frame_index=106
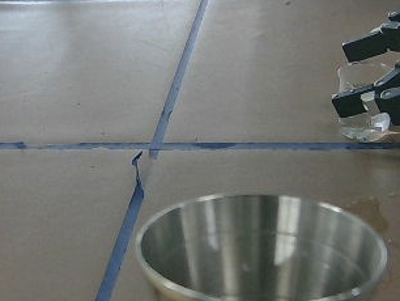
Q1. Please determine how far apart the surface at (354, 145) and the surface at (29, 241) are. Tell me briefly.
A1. approx 29 cm

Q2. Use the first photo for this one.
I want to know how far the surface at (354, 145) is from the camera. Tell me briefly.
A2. 55 cm, roughly.

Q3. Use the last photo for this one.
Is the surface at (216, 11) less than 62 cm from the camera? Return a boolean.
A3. False

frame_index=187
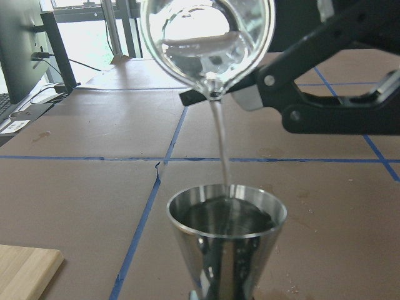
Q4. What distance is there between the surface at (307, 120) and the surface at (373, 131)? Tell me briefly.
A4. 3 cm or so.

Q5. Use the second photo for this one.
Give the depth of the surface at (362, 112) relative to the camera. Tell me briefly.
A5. Depth: 13 cm.

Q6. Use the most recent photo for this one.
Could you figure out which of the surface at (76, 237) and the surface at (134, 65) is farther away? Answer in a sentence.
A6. The surface at (134, 65) sits farther back.

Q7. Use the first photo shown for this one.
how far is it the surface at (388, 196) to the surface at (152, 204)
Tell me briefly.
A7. Best guess: 19 cm.

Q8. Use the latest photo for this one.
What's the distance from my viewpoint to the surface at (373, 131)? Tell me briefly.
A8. 13 cm, roughly.

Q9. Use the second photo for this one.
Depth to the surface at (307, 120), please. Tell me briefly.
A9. About 14 cm.

